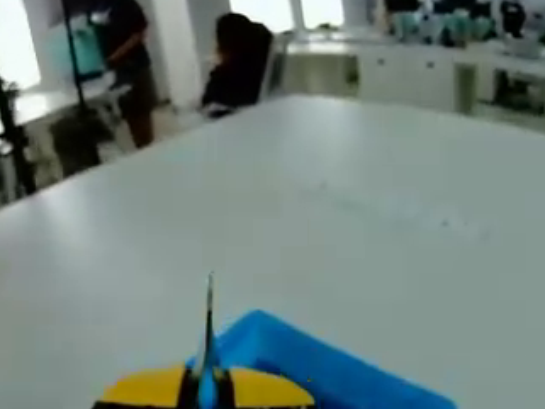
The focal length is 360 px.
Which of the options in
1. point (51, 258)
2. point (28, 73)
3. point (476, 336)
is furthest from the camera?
point (28, 73)

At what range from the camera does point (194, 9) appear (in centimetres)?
323.8

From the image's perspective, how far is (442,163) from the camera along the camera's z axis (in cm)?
61.7

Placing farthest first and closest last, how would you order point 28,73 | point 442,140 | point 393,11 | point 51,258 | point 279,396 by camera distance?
point 393,11, point 28,73, point 442,140, point 51,258, point 279,396

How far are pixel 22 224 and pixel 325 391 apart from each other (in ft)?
1.847

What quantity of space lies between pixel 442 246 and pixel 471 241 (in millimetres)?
44

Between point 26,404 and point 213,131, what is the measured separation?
2.509ft

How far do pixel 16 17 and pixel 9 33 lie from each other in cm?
18.9

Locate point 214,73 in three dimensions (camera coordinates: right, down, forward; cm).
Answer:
(-26.1, -62.6, 162.5)

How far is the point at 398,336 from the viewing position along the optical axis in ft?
0.975

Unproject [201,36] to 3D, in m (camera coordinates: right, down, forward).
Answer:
(-0.689, -1.755, 3.406)

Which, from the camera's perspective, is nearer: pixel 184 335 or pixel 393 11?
pixel 184 335

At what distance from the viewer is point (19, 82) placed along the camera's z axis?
2.971 metres

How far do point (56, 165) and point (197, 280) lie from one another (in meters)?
2.454

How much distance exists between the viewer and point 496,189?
514 mm

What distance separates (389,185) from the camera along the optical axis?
1.824ft

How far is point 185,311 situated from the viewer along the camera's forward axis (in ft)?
1.126

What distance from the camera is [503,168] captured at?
577 mm

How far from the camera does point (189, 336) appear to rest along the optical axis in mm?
313

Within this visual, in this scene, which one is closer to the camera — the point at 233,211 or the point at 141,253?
the point at 141,253

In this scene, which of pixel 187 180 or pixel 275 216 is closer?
pixel 275 216

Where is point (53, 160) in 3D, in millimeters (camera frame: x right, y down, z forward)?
(-1618, -327, 2308)

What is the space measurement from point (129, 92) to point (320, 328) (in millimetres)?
2383
